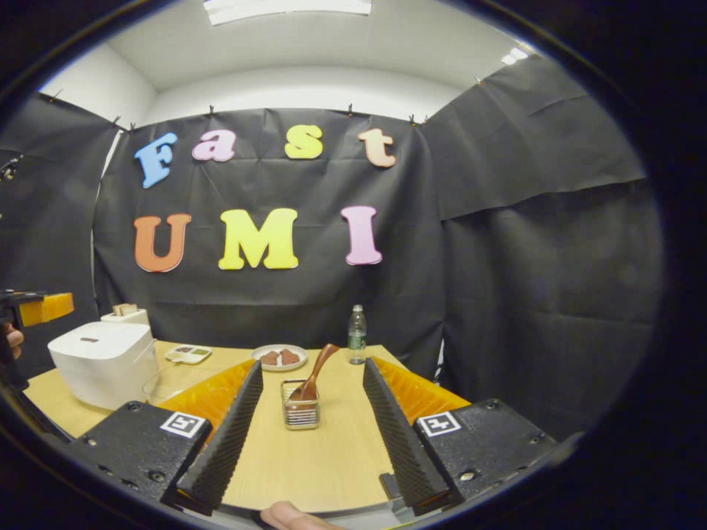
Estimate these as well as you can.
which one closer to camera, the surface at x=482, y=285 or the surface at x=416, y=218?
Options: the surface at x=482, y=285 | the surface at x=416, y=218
the surface at x=482, y=285
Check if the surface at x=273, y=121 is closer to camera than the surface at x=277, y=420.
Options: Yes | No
No
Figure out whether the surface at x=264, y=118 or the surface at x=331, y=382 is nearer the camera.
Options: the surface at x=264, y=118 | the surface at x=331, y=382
the surface at x=331, y=382
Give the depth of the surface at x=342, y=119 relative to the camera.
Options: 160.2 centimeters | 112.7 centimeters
112.7 centimeters
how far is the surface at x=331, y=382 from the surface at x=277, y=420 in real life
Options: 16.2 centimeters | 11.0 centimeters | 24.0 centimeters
24.0 centimeters
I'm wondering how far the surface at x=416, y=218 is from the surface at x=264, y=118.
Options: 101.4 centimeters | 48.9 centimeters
101.4 centimeters
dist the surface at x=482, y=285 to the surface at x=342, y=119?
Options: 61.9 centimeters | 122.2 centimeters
122.2 centimeters
